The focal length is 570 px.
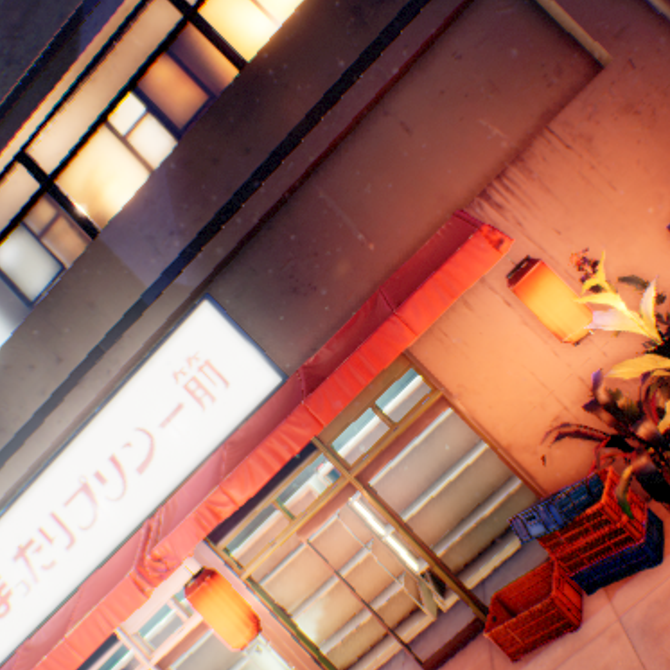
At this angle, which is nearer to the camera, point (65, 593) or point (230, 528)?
point (230, 528)

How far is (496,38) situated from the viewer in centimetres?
649

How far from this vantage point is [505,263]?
6.36 metres

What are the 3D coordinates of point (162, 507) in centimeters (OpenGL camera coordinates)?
(-209, -212, -715)

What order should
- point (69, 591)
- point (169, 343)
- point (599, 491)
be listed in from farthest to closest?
point (69, 591) → point (169, 343) → point (599, 491)

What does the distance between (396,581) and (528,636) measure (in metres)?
3.18

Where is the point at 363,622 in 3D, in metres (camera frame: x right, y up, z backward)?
(0.47, -4.49, -8.93)

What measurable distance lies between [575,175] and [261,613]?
21.3 ft

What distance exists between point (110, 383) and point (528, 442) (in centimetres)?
523

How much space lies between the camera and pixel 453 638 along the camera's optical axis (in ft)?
22.9

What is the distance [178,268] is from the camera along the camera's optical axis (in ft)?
23.5

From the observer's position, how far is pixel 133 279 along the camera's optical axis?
728 cm

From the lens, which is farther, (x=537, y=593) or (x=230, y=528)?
(x=230, y=528)

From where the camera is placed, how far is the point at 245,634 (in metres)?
6.51

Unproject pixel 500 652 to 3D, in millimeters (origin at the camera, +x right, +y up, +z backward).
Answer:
(1811, -3464, -6151)

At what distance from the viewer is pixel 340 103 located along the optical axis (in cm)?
662

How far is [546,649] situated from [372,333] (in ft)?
11.7

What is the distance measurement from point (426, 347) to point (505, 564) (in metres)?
3.45

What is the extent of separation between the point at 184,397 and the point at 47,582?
3328 millimetres

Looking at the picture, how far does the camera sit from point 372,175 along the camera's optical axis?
22.6 feet

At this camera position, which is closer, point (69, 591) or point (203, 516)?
point (203, 516)

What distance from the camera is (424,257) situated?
20.4ft

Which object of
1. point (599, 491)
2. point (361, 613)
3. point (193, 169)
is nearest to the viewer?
point (599, 491)
